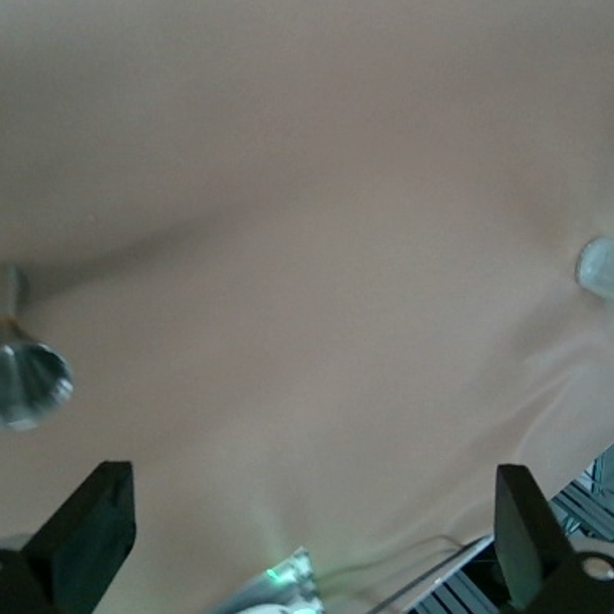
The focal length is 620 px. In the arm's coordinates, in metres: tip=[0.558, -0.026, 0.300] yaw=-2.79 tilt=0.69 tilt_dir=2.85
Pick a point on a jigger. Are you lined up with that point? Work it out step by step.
Jigger: pixel (19, 383)
Spot straight below the gripper: (76, 160)
Error right in the image ~ -0.067 m
Error up in the image ~ -0.080 m
Image right, in the arm's axes = (cos(yaw), sin(yaw)) = (cos(-2.79), sin(-2.79)) = (-0.939, -0.344)
Image up, in the arm's axes = (-sin(yaw), cos(yaw)) = (0.344, -0.939)
Move = error right * image right + error up * image up = -0.067 * (-0.939, -0.344) + (-0.080) * (0.344, -0.939) = (0.035, 0.098) m
Target = tip + move = (0.558, -0.026) + (0.035, 0.098) = (0.593, 0.072) m
Length of the move = sqrt(0.035**2 + 0.098**2) = 0.104 m
Lined up (within 0.02 m)? 0.104 >= 0.02, so no
